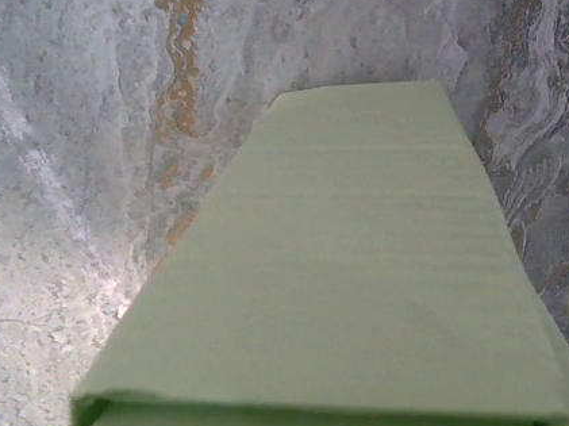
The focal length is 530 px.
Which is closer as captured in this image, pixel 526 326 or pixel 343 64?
pixel 526 326

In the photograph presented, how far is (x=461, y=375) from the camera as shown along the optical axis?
5.4 centimetres

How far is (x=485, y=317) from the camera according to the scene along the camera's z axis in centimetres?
6.0

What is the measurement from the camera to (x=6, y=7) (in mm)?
118

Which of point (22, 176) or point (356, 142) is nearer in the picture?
point (356, 142)

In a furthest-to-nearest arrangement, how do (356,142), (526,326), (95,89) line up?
(95,89) > (356,142) > (526,326)

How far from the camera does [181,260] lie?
7.5cm

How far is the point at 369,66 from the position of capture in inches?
5.07

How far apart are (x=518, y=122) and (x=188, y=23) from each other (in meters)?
0.088

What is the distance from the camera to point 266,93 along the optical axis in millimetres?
131

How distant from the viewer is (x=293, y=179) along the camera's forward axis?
9.4 centimetres

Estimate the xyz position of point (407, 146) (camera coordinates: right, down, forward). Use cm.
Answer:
(2.4, -1.3, 10.2)

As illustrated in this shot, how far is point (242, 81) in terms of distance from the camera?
0.129 m

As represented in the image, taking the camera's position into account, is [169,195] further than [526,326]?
Yes

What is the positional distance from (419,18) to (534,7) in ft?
0.094

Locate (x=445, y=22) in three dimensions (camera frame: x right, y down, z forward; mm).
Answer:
(38, -46, 125)

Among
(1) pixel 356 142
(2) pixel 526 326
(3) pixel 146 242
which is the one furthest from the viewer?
(3) pixel 146 242

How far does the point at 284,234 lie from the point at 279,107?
0.053 meters

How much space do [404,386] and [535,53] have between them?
0.357 feet

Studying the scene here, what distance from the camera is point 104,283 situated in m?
0.155

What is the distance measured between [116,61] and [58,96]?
16 millimetres

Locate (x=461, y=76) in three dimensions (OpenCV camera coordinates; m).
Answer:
(0.045, -0.035, 0.131)

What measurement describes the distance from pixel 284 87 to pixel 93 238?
0.066 m
